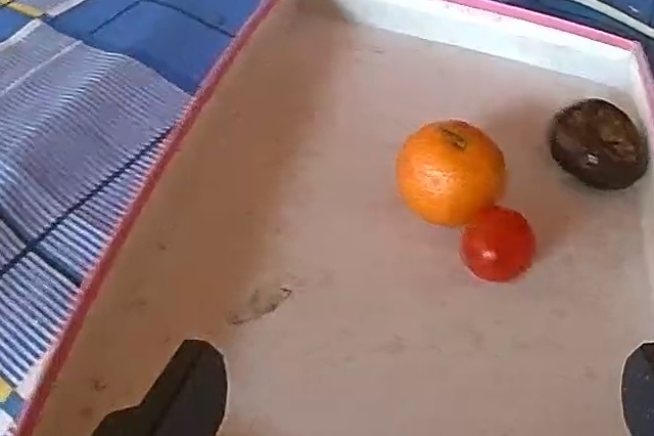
Query: Suppose you stand behind the camera facing the same way. Which shoulder, left or right, is the orange fruit located at 453,168 closer to?
Result: right
Query: If someone accidentally deleted half the image and the orange fruit located at 453,168 vanished, which half went, right or left?
Result: right
